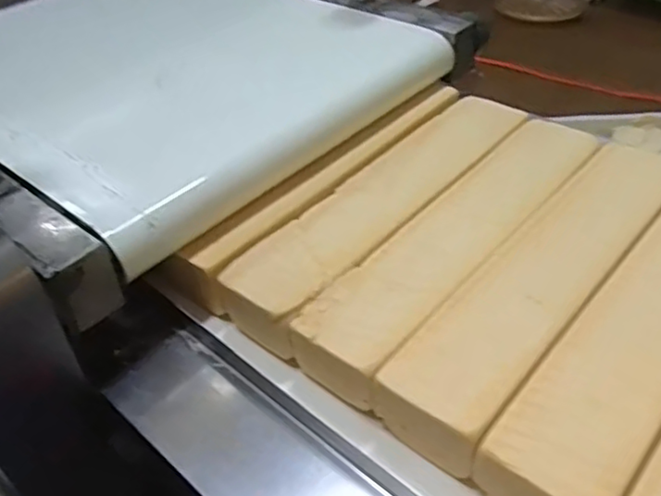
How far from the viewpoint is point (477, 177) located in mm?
587

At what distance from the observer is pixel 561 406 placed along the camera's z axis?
39.6 cm

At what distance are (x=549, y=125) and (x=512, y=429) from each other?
36.6 centimetres

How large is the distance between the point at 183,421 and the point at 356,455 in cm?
12.4

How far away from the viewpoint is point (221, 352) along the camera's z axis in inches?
20.21

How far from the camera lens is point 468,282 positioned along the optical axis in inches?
18.97

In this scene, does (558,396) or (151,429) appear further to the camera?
(151,429)

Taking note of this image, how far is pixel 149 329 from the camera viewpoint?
1.738ft

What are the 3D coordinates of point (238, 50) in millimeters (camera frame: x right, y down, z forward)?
(-156, -335, 1099)

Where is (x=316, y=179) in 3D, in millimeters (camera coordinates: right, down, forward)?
(-13, -63, 593)

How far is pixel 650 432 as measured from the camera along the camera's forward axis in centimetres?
37.9

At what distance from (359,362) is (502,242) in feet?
0.541

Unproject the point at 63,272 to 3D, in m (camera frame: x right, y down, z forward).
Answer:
(-0.183, 0.017, 0.444)

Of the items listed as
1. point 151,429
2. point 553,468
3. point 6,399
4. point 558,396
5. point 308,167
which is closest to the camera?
point 553,468

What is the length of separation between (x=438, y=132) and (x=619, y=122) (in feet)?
4.222

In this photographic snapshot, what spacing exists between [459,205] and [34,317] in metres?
0.345

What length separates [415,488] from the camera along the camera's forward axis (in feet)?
1.397

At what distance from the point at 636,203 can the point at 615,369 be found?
18.7 cm

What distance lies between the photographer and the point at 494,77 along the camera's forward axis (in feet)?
8.401

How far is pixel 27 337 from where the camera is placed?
469 mm

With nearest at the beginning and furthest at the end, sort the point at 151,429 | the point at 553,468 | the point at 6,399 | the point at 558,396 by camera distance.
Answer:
1. the point at 553,468
2. the point at 558,396
3. the point at 151,429
4. the point at 6,399

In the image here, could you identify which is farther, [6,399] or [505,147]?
[505,147]
